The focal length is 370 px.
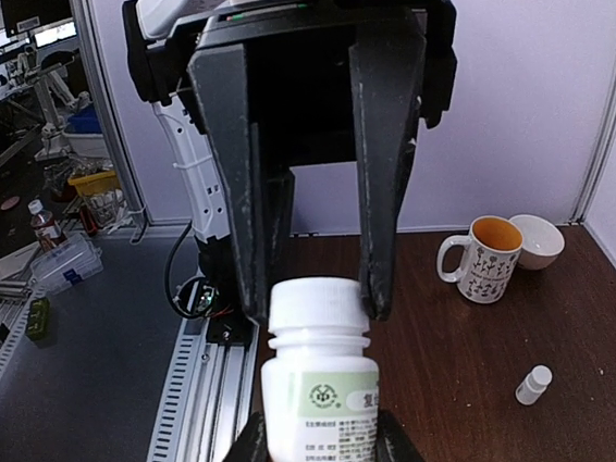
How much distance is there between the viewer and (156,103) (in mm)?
398

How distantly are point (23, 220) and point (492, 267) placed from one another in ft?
10.203

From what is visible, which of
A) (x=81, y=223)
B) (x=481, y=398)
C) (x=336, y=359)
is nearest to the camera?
(x=336, y=359)

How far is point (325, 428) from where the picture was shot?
0.069 meters

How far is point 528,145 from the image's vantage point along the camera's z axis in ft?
2.110

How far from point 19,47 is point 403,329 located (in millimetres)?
4656

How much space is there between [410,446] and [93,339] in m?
0.614

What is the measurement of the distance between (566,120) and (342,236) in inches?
20.84

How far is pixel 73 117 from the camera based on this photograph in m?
0.805

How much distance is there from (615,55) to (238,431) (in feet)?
3.083

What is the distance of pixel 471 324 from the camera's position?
52.2 cm

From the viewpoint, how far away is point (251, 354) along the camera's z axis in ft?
1.672

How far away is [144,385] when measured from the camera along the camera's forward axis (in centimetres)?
46.7

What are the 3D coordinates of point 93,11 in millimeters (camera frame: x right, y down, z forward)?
(-380, -384, 493)

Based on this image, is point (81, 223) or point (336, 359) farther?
point (81, 223)

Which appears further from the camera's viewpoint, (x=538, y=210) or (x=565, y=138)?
(x=538, y=210)

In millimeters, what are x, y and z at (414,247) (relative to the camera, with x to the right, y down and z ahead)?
(198, 31, 670)

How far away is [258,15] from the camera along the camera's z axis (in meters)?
0.105

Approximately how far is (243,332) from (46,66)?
2.235ft

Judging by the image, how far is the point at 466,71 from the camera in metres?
0.569

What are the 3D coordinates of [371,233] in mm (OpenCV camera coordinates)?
(15, 1, 87)

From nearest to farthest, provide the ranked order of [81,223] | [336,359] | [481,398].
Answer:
[336,359] → [481,398] → [81,223]

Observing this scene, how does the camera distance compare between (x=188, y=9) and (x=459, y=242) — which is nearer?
(x=188, y=9)
